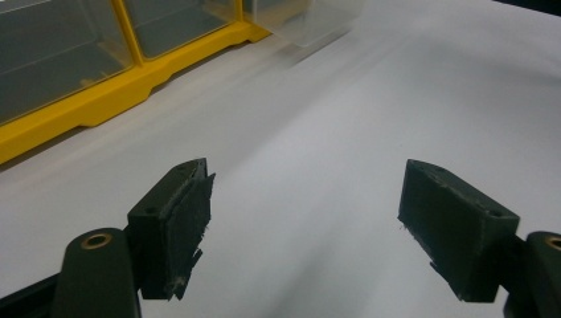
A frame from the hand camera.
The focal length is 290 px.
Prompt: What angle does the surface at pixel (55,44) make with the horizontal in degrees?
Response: 87

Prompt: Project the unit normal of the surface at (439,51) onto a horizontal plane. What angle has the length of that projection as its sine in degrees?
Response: 0

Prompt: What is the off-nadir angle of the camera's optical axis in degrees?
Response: 41

